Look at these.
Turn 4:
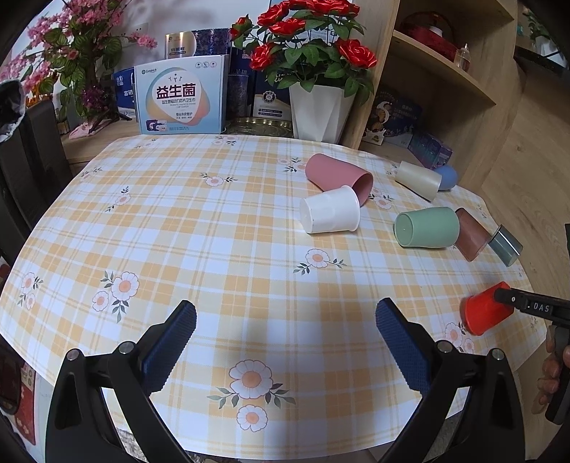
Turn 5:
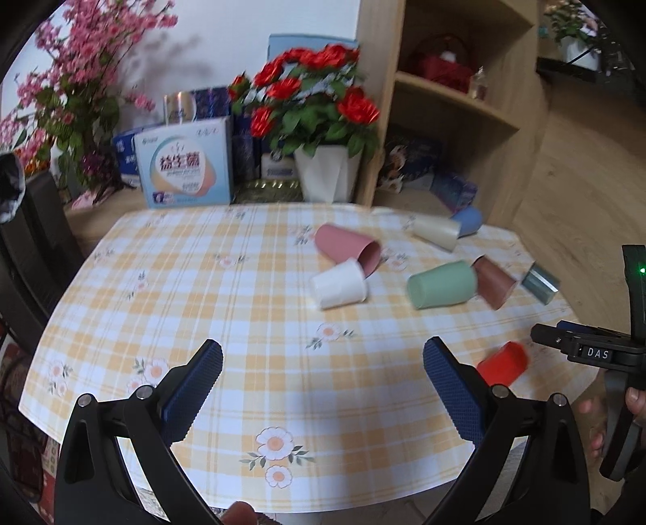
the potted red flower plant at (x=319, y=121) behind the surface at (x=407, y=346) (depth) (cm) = 9.1
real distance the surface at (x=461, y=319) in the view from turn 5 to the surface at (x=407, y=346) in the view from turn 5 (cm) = 12.6
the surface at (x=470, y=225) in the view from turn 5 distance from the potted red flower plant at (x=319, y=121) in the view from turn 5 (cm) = 45.1
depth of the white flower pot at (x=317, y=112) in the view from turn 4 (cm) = 47.0
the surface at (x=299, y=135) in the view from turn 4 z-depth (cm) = 54.8
